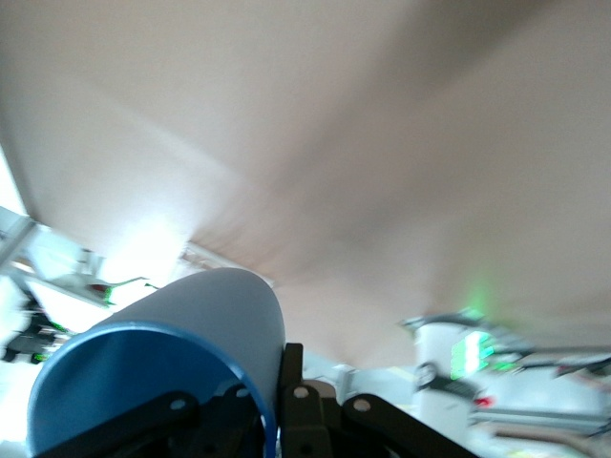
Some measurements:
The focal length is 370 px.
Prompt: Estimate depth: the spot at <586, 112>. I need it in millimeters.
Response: 336 mm

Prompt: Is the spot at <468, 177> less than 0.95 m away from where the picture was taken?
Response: yes

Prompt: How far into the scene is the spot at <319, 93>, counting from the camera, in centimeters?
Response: 40.9 cm

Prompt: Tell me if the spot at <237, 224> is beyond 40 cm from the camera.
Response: yes

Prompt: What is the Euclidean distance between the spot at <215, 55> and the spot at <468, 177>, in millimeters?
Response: 326 mm

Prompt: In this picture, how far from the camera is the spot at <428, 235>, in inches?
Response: 22.2 in

